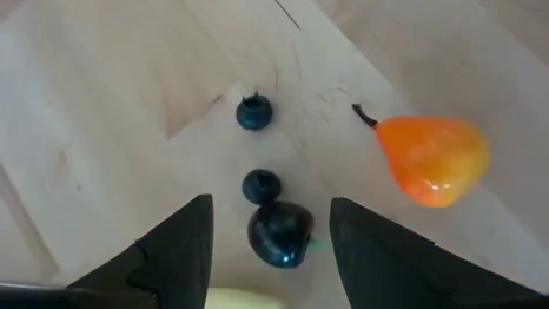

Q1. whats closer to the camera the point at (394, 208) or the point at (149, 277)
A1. the point at (149, 277)

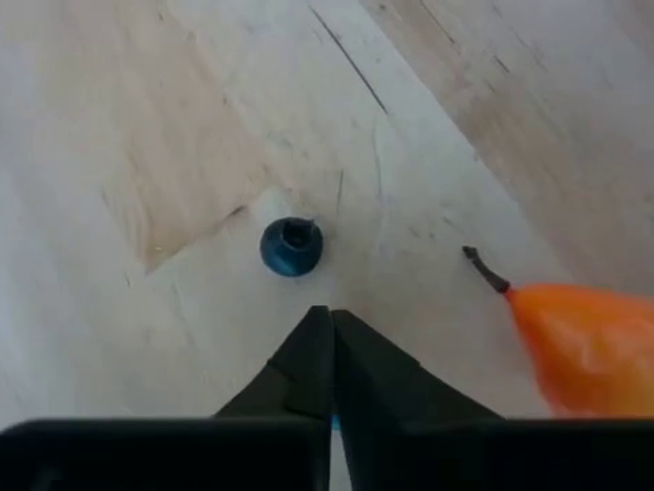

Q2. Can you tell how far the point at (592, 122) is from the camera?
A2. about 11.0 cm

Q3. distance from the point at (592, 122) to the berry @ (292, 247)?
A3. about 7.7 cm

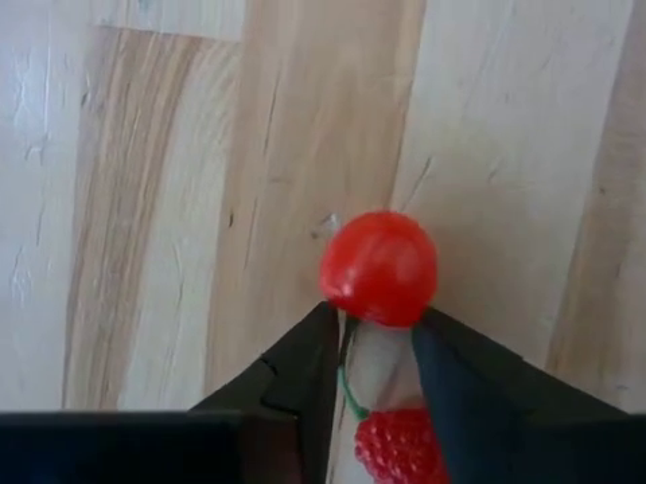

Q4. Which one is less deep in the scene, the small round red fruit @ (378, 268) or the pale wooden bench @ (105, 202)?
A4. the small round red fruit

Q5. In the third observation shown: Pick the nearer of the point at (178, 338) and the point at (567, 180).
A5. the point at (567, 180)

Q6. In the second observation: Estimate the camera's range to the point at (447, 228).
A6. about 11.2 cm

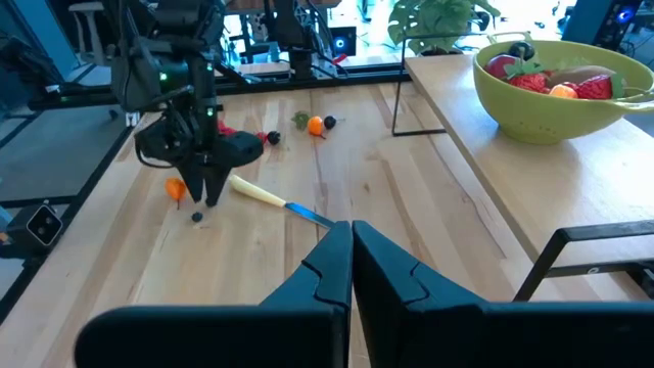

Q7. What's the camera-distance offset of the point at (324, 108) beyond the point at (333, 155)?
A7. about 12.8 cm

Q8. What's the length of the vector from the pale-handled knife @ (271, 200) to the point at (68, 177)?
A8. about 41.8 cm

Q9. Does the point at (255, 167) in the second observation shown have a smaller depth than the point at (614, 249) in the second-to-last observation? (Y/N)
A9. N

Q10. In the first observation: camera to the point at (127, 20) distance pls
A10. about 18.2 cm

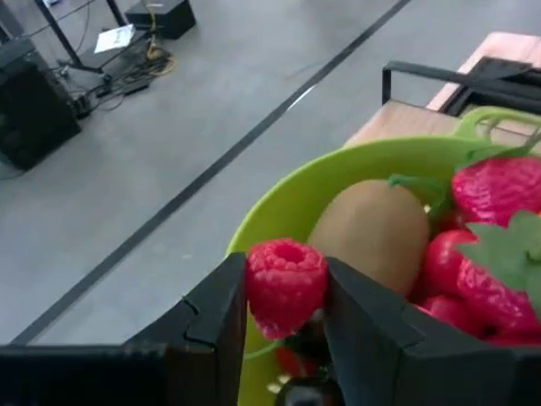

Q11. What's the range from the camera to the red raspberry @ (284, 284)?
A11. about 9.3 cm

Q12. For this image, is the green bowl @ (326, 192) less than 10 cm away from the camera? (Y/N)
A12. N

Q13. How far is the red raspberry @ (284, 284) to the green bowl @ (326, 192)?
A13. about 8.9 cm

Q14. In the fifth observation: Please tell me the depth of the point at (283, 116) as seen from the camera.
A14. about 204.6 cm

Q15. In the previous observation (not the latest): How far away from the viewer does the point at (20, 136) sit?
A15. about 202.3 cm

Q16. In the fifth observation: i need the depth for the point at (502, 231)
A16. about 12.5 cm

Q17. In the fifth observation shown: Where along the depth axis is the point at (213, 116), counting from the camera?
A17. about 218.7 cm

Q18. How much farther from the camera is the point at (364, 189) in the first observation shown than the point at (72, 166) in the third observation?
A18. 3.4 cm

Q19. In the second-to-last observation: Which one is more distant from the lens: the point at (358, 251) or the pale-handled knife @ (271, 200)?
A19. the pale-handled knife @ (271, 200)

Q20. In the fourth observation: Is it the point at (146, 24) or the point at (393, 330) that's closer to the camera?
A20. the point at (393, 330)

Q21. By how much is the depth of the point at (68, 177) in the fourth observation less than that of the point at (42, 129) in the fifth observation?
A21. 156.5 cm

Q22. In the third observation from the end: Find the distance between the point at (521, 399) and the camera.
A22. about 6.0 cm

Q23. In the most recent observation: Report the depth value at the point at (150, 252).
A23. about 162.3 cm

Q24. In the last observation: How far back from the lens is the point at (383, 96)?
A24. about 31.3 cm

